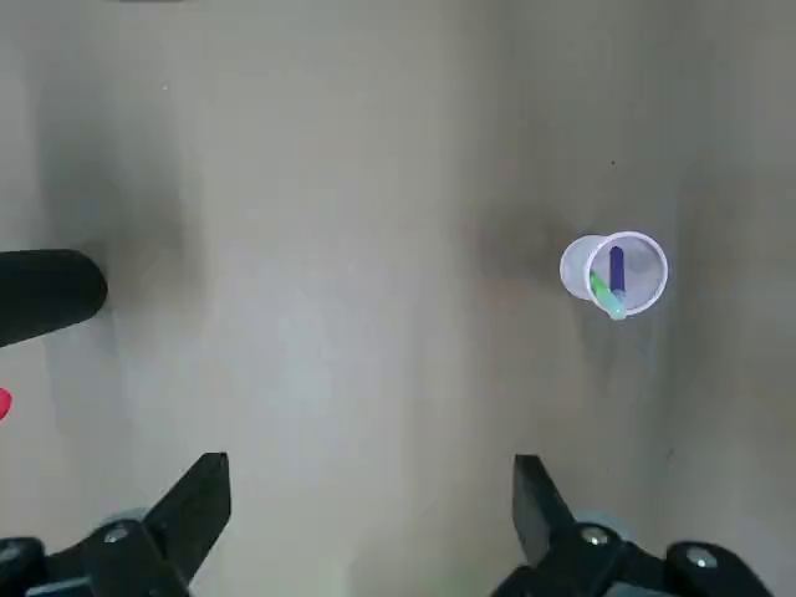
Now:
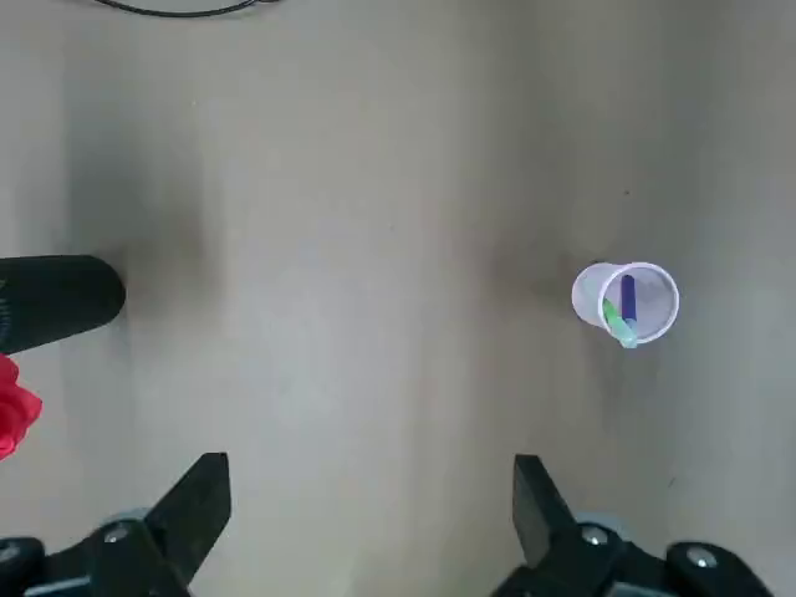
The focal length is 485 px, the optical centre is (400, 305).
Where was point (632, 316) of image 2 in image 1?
[621, 287]
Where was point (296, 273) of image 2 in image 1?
[280, 259]
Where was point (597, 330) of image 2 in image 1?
[586, 304]
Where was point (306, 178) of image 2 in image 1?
[285, 163]
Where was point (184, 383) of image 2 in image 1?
[172, 376]
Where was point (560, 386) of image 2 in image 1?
[552, 364]
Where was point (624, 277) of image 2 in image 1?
[613, 249]
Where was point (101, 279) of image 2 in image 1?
[80, 273]
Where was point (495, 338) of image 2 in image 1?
[484, 319]
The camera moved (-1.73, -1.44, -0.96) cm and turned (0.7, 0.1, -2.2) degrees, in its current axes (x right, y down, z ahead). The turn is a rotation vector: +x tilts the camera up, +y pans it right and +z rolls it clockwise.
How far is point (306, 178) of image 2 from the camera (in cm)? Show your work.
In image 1: (285, 163)
Lens distortion: small
Without the rotation = (285, 163) rotated by (-0.7, -0.1, 2.2) degrees = (290, 165)
Parallax in x = 290 - 306 = -16 px
Pixels from centre = 290 - 400 = -110 px
Depth = (focal length · move right - pixels from centre · move ahead) / parallax = (485 · (-1.73) - (-110) · (-0.96)) / (-16) = (-839.05 - 105.6) / (-16) = -944.65 / (-16) = 59.0 cm
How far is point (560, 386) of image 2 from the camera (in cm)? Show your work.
In image 1: (552, 364)
Lens distortion: small
Without the rotation = (552, 364) rotated by (-0.7, -0.1, 2.2) degrees = (549, 376)
Parallax in x = 549 - 560 = -11 px
Pixels from centre = 549 - 400 = 149 px
Depth = (focal length · move right - pixels from centre · move ahead) / parallax = (485 · (-1.73) - 149 · (-0.96)) / (-11) = (-839.05 - (-143.04)) / (-11) = -696.01 / (-11) = 63.3 cm
